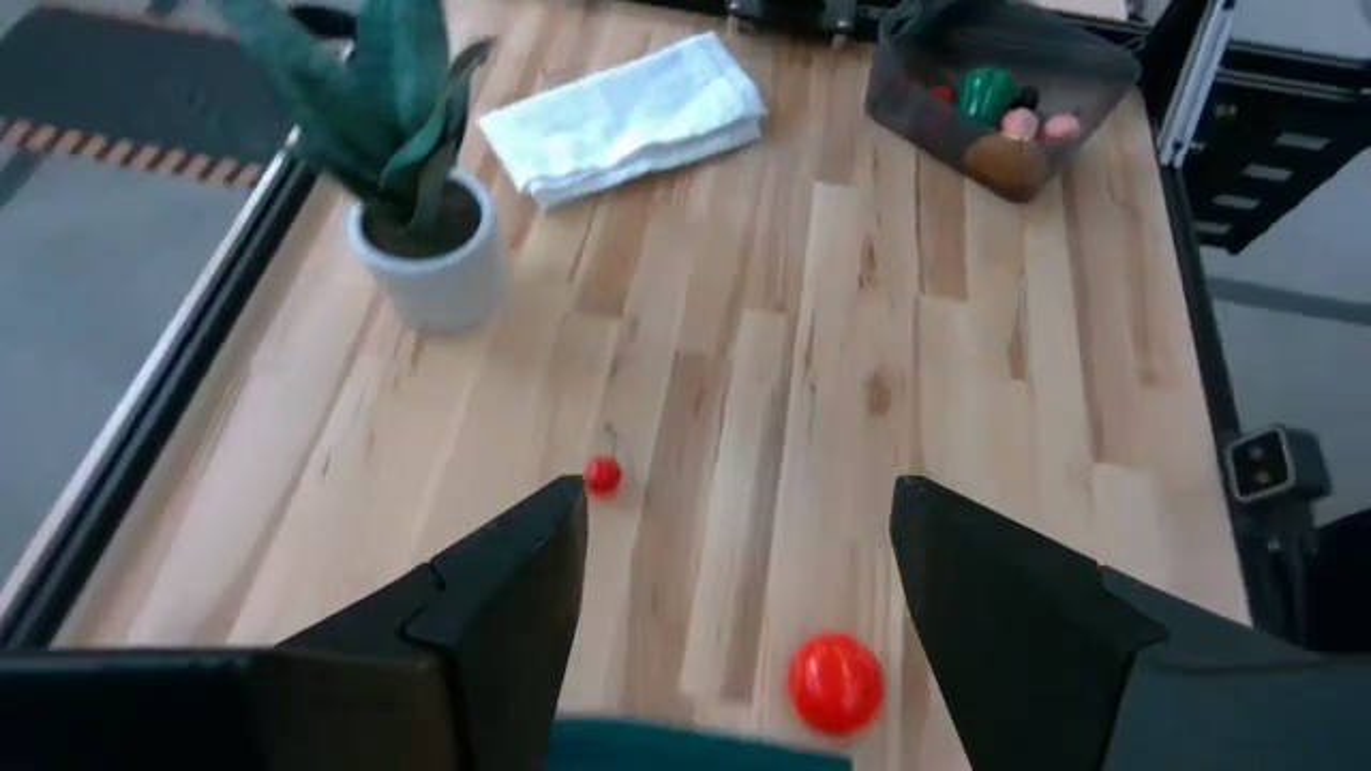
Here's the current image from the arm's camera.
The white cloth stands 2.1 cm high.
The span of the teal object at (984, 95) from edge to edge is 4.5 cm.
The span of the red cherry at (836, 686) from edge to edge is 5.2 cm.
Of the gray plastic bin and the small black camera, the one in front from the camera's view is the small black camera.
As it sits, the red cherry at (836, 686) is 4.0 cm tall.
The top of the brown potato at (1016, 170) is 4.4 cm above the table.
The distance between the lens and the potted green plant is 39.4 cm.
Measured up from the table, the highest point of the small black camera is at 5.9 cm.
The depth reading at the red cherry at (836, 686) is 38.3 cm.
